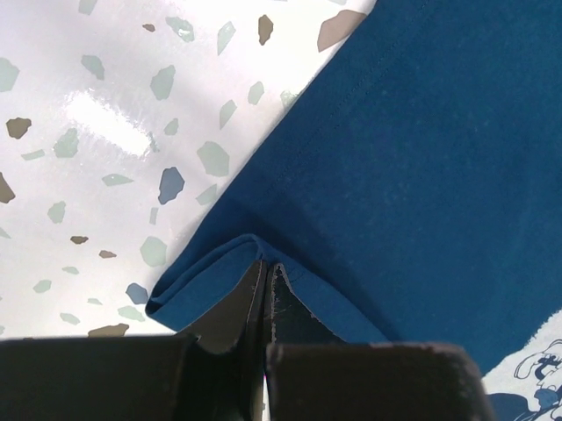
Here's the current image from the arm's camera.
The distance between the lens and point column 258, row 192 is 19.1 centimetres.
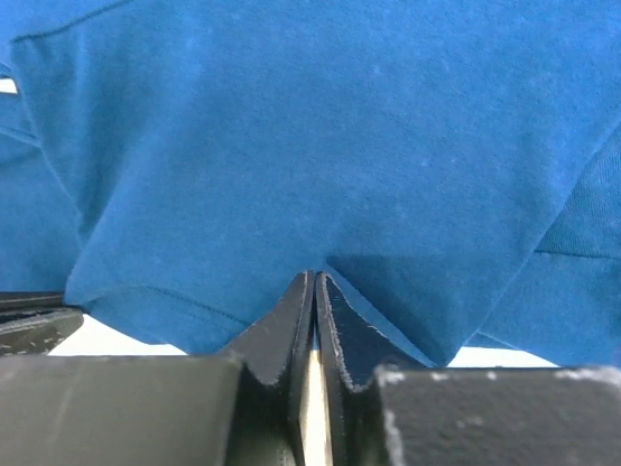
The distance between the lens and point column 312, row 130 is 14.9 centimetres.
